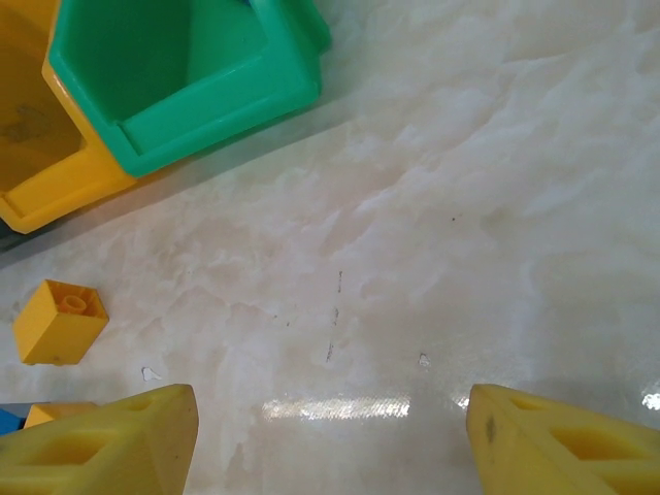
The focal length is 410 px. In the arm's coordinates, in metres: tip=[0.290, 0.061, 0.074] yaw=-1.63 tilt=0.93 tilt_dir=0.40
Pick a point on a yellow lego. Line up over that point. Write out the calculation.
Yellow lego: pixel (60, 322)
Going straight down, the gripper lands at: (423, 402)
Error right in the picture: about -0.200 m
Error up in the picture: about 0.042 m
Picture right, in the arm's axes = (cos(yaw), sin(yaw)) = (cos(-1.63), sin(-1.63)) = (-0.059, -0.998)
Picture up, in the arm's axes = (-sin(yaw), cos(yaw)) = (0.998, -0.059)
Move = error right * picture right + error up * picture up = -0.200 * (-0.059, -0.998) + 0.042 * (0.998, -0.059) = (0.054, 0.197) m
Goal = tip + move = (0.290, 0.061) + (0.054, 0.197) = (0.344, 0.258) m
Distance to move = sqrt(0.054^2 + 0.197^2) = 0.204 m
Lined up to begin with (within 0.02 m)? 0.204 >= 0.02, so no
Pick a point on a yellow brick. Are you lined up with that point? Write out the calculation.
Yellow brick: pixel (42, 413)
Going straight down, the gripper lands at: (423, 402)
Error right in the picture: about -0.189 m
Error up in the picture: about -0.005 m
Picture right, in the arm's axes = (cos(yaw), sin(yaw)) = (cos(-1.63), sin(-1.63)) = (-0.059, -0.998)
Picture up, in the arm's axes = (-sin(yaw), cos(yaw)) = (0.998, -0.059)
Move = error right * picture right + error up * picture up = -0.189 * (-0.059, -0.998) + (-0.005) * (0.998, -0.059) = (0.006, 0.189) m
Goal = tip + move = (0.290, 0.061) + (0.006, 0.189) = (0.296, 0.250) m
Distance to move = sqrt(0.006^2 + 0.189^2) = 0.189 m
Lined up (within 0.02 m)? 0.189 >= 0.02, so no
